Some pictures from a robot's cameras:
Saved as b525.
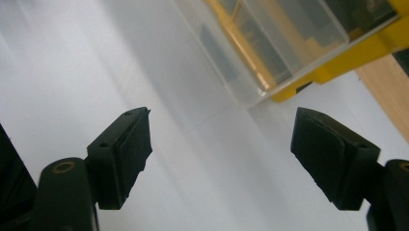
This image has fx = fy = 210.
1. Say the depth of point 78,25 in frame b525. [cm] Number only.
31.5
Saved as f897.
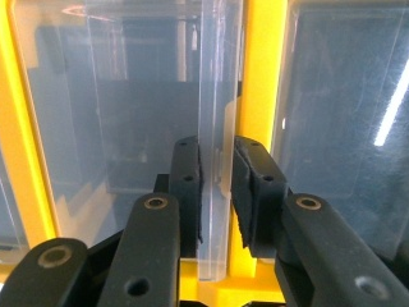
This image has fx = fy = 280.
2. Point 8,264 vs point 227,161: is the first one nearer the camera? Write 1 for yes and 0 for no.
0
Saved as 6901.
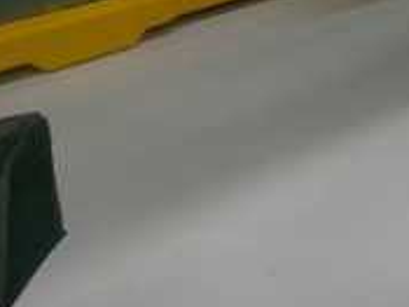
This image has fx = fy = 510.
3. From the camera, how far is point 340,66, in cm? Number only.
27.2
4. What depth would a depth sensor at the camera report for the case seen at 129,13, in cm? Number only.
28.8
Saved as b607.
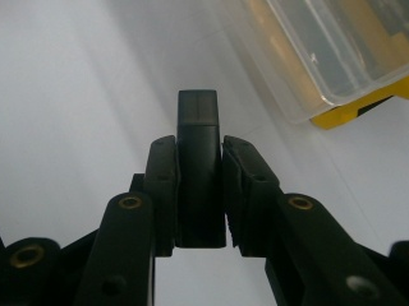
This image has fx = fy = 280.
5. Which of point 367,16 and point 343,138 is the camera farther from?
point 343,138
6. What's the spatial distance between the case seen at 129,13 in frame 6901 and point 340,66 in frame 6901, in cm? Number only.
11.9
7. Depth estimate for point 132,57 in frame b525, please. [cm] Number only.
31.6
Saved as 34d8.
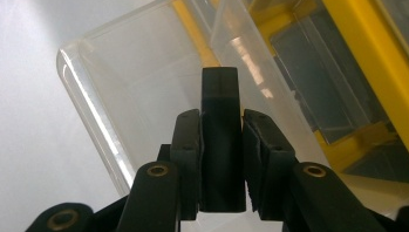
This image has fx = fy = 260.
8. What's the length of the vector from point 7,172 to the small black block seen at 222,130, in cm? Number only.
28.3
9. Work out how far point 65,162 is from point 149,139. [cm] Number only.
9.4
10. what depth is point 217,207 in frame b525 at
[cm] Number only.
29.8
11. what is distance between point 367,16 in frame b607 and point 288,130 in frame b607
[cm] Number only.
13.4
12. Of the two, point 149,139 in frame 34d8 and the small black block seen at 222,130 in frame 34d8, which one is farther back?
point 149,139 in frame 34d8
